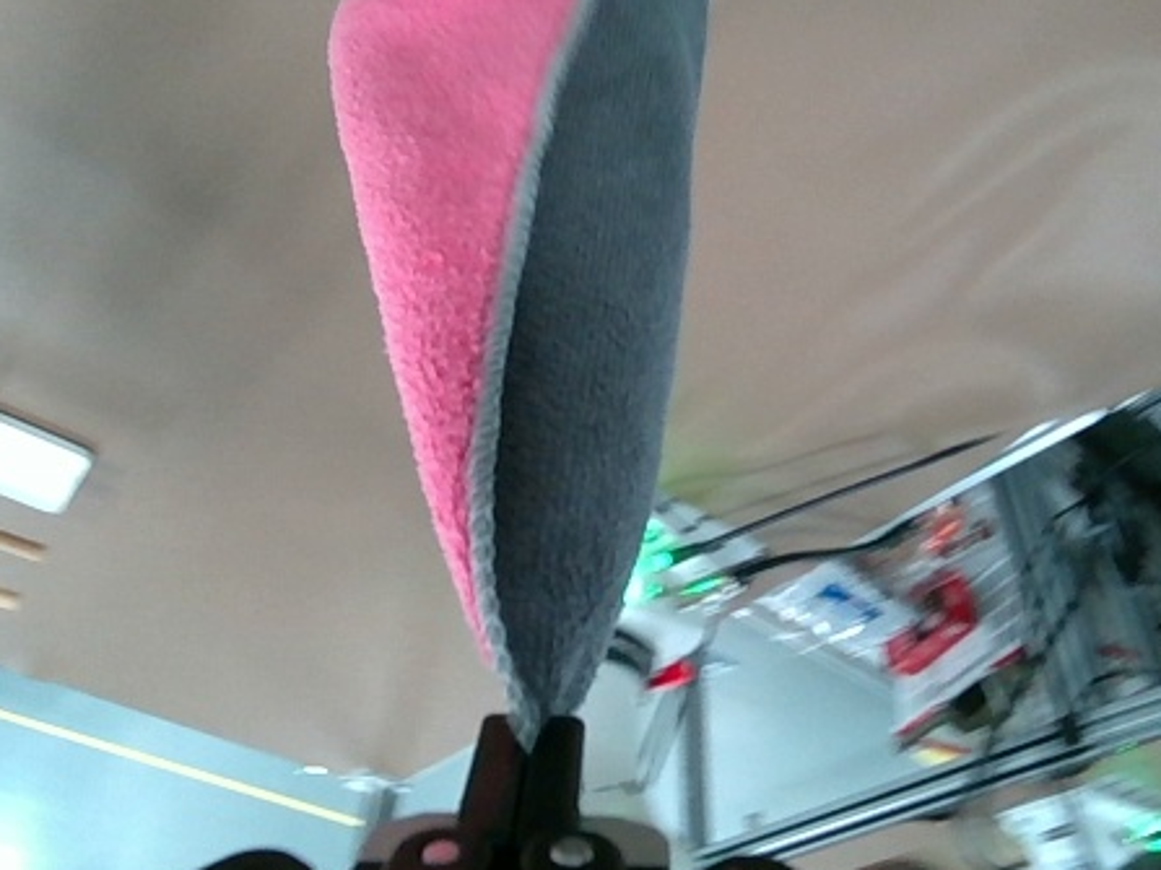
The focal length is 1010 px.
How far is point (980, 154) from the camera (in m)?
0.64
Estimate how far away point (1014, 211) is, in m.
0.67
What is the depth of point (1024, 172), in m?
0.65
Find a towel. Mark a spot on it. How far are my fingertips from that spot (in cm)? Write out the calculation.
Where the fingertips would meet: pixel (537, 775), depth ≈ 16.4 cm
Towel: pixel (520, 53), depth ≈ 18.8 cm
Forward = object depth - fingertip depth = 18.8 - 16.4 = 2.4 cm
Right of the fingertips ≈ -0.5 cm
Down from the fingertips ≈ -12.6 cm
Distance = √(forward² + right² + down²) = √(2.4² + (-0.5)² + (-12.6)²) = 12.8 cm
